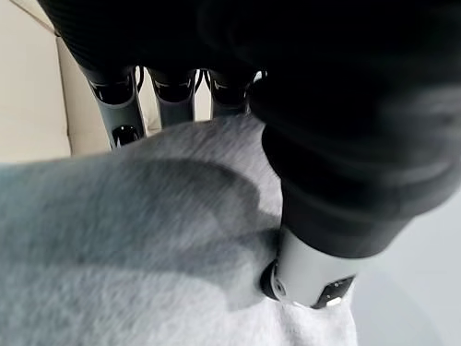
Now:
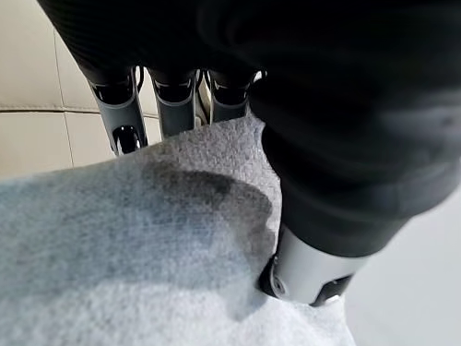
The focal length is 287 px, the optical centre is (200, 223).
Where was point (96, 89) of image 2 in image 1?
on the gripper
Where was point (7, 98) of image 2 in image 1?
hidden
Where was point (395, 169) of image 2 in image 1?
on the gripper
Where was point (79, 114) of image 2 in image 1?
hidden
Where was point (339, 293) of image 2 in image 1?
on the gripper
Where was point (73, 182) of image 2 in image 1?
moved
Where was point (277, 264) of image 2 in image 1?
on the gripper
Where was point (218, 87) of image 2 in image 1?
on the gripper
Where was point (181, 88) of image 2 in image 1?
on the gripper
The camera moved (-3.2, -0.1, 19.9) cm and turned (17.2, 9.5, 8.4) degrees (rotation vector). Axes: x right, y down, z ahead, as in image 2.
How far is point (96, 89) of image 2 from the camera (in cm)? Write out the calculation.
Same point in image 1: it moves with the camera, so can't triangulate
Estimated depth ≈ 12.5 cm
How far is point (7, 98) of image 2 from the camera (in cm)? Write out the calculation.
Same point in image 1: hidden, so can't triangulate
Estimated depth ≈ 48.8 cm
